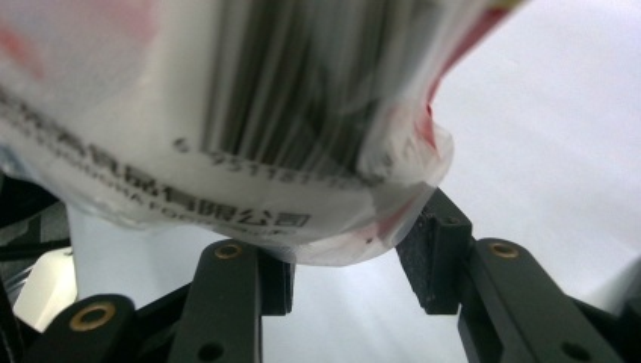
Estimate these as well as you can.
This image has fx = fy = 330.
If I'm looking through this camera, how far away is pixel (487,241)?
Answer:
7.3 cm
Taking 40 cm as the threshold, is pixel (404,280) beyond it from the camera? Reply YES or NO.
Answer:
NO
Pixel (74,242) — depth?
Answer:
24.3 cm
From this vantage point, how far off is pixel (287,331)?
Answer:
16.6 cm
